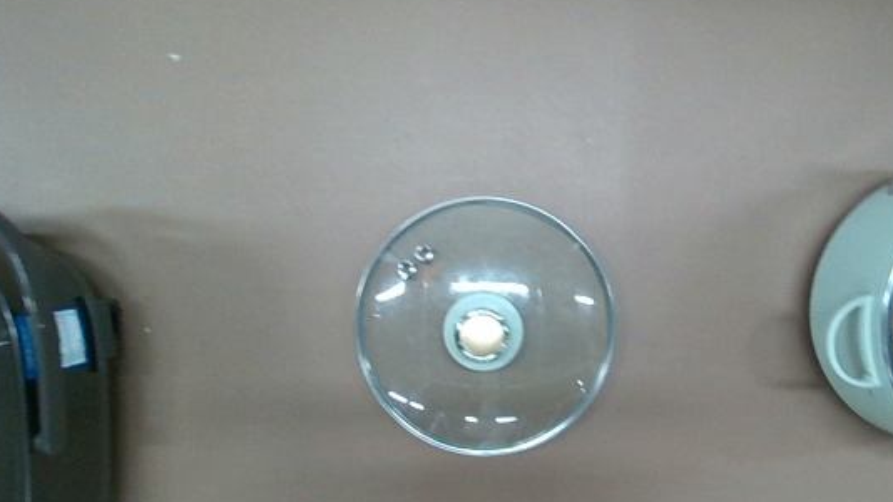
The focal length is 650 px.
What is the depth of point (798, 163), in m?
0.60
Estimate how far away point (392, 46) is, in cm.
57.3
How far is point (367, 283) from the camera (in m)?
0.59
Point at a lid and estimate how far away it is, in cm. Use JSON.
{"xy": [485, 302], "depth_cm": 58.2}
